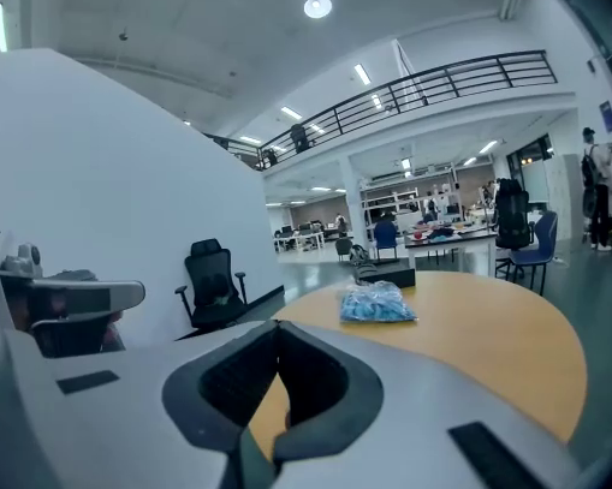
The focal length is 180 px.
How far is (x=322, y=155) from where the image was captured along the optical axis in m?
3.792

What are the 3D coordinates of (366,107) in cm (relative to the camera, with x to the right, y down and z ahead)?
(157.0, -332.4, 373.6)

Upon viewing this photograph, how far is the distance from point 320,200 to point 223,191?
15.640ft

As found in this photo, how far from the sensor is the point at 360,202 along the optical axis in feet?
11.871

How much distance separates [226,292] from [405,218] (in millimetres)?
2338

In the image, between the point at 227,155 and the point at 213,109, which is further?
the point at 213,109

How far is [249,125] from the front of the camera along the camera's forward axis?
18.707ft

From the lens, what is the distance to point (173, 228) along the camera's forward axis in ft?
5.311

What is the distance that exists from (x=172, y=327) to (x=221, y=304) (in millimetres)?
633

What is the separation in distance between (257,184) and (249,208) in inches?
19.32

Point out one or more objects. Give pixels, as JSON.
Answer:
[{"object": "table", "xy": [477, 335]}]

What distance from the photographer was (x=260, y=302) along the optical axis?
2557 millimetres

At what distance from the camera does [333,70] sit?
152.63 inches

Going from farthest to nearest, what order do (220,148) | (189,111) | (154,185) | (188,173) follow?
(189,111) → (220,148) → (188,173) → (154,185)

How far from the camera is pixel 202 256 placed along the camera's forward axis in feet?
5.782

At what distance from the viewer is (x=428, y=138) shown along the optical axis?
3110mm

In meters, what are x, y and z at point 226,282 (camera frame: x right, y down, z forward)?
(-0.836, 0.421, 1.806)
